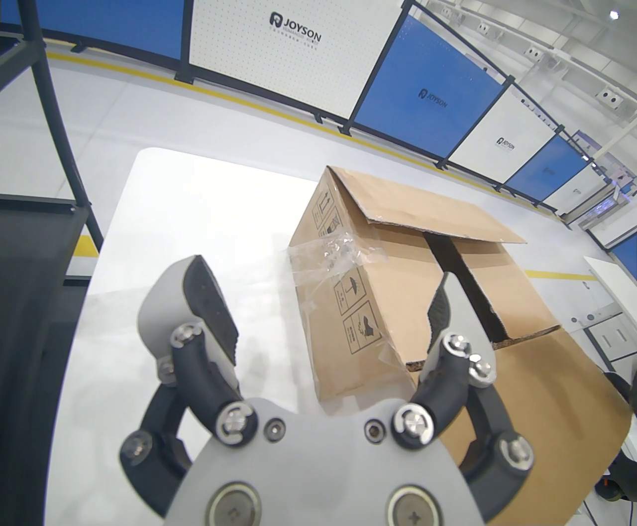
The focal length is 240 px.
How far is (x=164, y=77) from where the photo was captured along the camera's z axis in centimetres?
170.9

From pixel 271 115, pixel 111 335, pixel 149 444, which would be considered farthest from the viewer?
pixel 271 115

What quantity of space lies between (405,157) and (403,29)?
46.55 inches

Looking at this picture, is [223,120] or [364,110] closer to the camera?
[223,120]

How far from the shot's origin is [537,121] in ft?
8.672

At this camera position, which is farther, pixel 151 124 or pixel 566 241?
pixel 566 241

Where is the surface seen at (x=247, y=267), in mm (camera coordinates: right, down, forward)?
(-115, 7, 353)

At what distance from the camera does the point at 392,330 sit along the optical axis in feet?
0.604

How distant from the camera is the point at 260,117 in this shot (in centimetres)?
192.7

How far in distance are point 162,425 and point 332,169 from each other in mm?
268

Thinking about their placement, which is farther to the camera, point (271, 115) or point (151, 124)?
point (271, 115)

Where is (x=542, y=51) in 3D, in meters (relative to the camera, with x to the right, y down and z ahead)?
(3.422, -3.338, 3.252)

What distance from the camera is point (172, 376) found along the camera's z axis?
0.251ft

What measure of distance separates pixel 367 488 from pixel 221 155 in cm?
172.4

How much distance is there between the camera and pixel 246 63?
182.5cm

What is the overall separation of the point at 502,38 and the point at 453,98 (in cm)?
241.9

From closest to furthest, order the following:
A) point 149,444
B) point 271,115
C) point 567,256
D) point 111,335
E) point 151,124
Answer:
point 149,444
point 111,335
point 151,124
point 271,115
point 567,256

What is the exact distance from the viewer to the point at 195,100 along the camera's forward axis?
5.557 ft

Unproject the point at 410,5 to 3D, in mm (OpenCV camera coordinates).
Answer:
(655, -1991, 1684)

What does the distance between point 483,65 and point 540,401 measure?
10.194 feet

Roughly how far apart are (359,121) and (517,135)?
6.680 feet

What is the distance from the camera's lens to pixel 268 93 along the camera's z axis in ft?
6.704

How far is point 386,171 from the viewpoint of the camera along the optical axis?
90.57 inches
